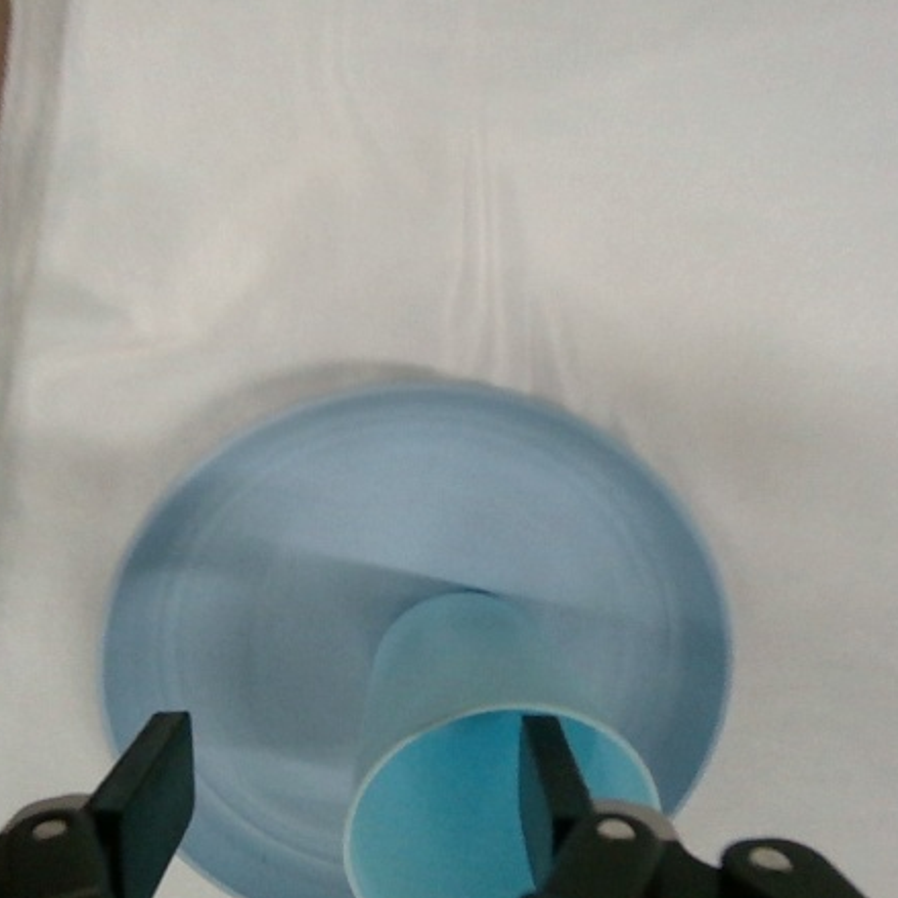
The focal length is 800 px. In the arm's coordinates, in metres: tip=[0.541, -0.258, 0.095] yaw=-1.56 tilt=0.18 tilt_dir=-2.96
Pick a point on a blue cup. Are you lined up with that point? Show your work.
Blue cup: pixel (489, 788)
Where the gripper would land: (354, 744)
Gap right in the image ≈ 0.037 m
Gap up in the image ≈ -0.043 m
Image right, in the arm's axes = (cos(yaw), sin(yaw)) = (cos(-1.56), sin(-1.56)) = (0.011, -1.000)
Image up, in the arm's axes = (-sin(yaw), cos(yaw)) = (1.000, 0.011)
Move = gap right · image right + gap up · image up = 0.037 · (0.011, -1.000) + (-0.043) · (1.000, 0.011) = (-0.043, -0.037) m
Goal = tip + move = (0.541, -0.258) + (-0.043, -0.037) = (0.498, -0.295) m
Distance to move = √((-0.043)² + (-0.037)²) = 0.057 m
Lined up (within 0.02 m)? 0.057 ≥ 0.02, so no
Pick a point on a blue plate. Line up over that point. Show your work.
Blue plate: pixel (273, 592)
Where the gripper would land: (354, 744)
Gap right in the image ≈ -0.028 m
Gap up in the image ≈ 0.002 m
Image right, in the arm's axes = (cos(yaw), sin(yaw)) = (cos(-1.56), sin(-1.56)) = (0.011, -1.000)
Image up, in the arm's axes = (-sin(yaw), cos(yaw)) = (1.000, 0.011)
Move = gap right · image right + gap up · image up = -0.028 · (0.011, -1.000) + 0.002 · (1.000, 0.011) = (0.002, 0.028) m
Goal = tip + move = (0.541, -0.258) + (0.002, 0.028) = (0.543, -0.230) m
Distance to move = √(0.002² + 0.028²) = 0.028 m
Lined up before moving (within 0.02 m)? 0.028 ≥ 0.02, so no
